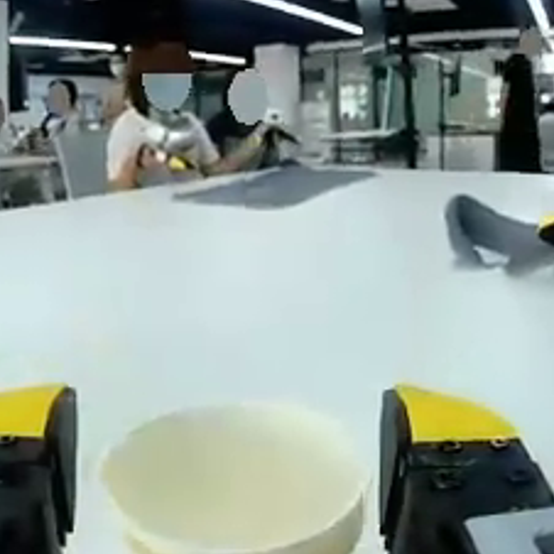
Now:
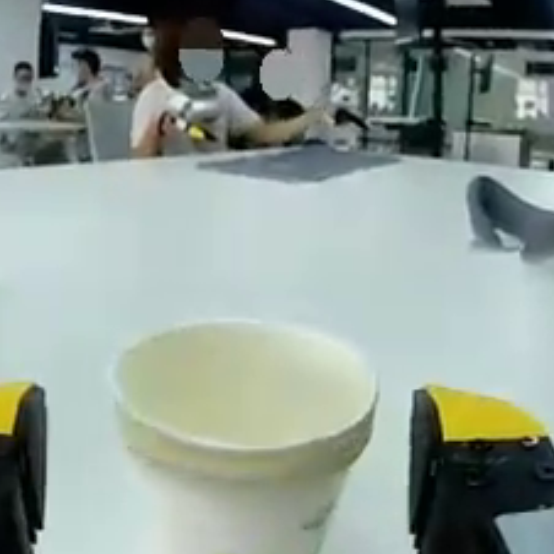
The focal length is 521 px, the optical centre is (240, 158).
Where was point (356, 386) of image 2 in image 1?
[344, 476]
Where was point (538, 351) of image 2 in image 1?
[528, 377]
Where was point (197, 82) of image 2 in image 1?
[166, 111]
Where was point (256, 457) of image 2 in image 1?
out of view
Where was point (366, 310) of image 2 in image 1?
[352, 347]
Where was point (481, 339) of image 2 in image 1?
[470, 369]
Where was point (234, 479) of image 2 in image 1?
out of view
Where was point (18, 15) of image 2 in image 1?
out of view
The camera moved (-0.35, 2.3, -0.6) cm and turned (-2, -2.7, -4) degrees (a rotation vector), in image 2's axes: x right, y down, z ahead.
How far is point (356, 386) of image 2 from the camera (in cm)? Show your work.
In image 1: (344, 476)
Lens distortion: too large to triangulate
Estimated depth ≈ 13.3 cm
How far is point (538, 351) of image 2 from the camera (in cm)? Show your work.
In image 1: (528, 377)
Lens distortion: too large to triangulate
Estimated depth ≈ 32.2 cm
